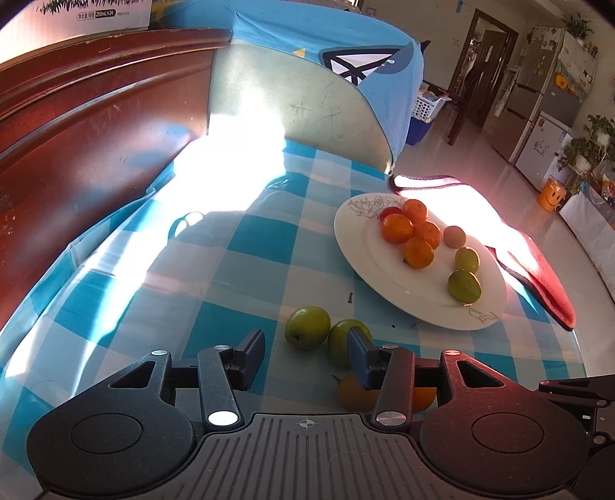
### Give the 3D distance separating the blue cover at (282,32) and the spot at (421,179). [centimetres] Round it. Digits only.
31

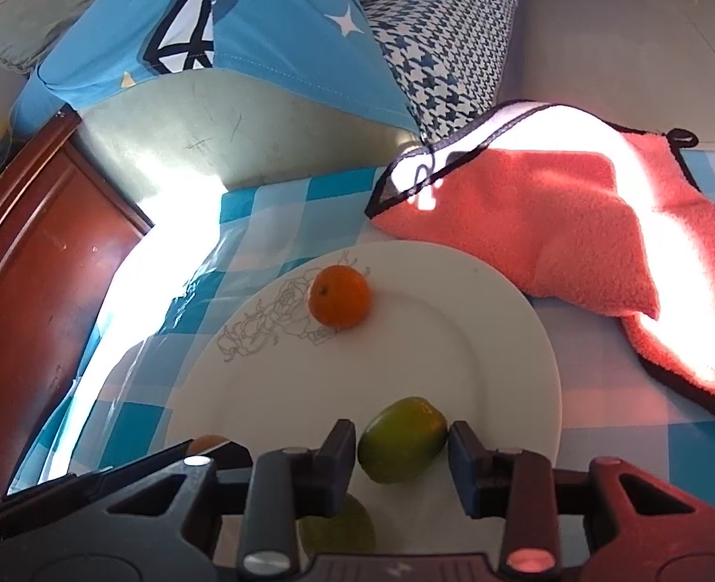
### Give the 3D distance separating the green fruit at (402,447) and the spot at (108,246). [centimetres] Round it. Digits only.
42

